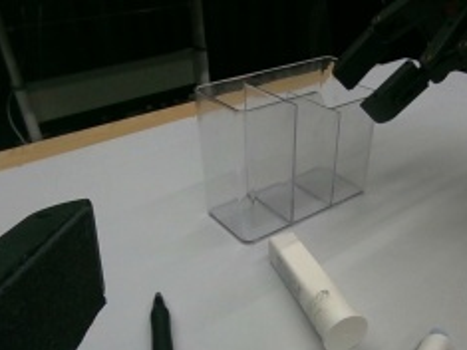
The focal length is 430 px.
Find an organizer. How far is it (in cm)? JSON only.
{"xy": [285, 124], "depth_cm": 28.3}
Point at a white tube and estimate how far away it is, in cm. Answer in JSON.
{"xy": [338, 323], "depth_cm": 22.5}
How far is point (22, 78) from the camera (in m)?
1.578
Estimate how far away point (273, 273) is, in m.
0.295
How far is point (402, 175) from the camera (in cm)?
40.1
